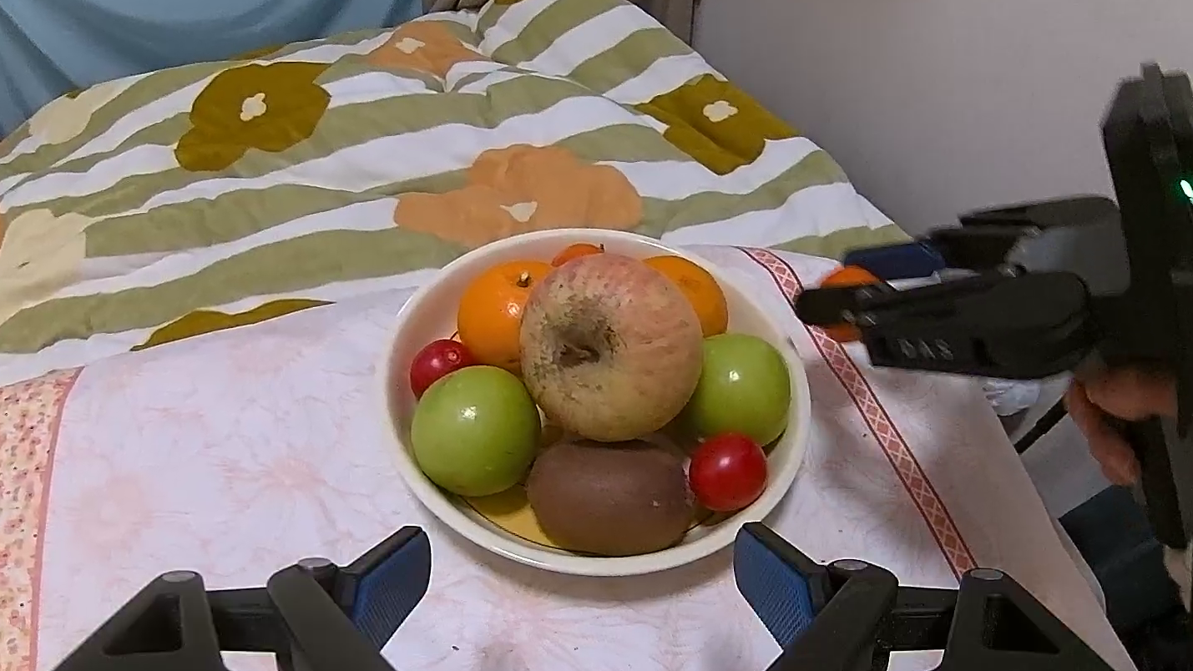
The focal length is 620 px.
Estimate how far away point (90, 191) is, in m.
0.67
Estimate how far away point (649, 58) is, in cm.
92.1
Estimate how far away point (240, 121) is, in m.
0.74
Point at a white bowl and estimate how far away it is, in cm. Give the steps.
Pixel: (428, 315)
Edge pixels: (391, 336), (798, 471)
Apparent size = √((798 - 391)² + (471 - 336)²) = 429 px
True size ≈ 19.3 cm
Distance from the camera = focal length × true size / apparent size = 620 × 19.3 / 429 = 27.9 cm
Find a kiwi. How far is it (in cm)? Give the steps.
Pixel: (600, 499)
Edge pixels: (528, 497), (690, 497)
Apparent size = 690 - 528 = 162 px
True size ≈ 6.4 cm
Distance from the camera = focal length × true size / apparent size = 620 × 6.4 / 162 = 24.5 cm
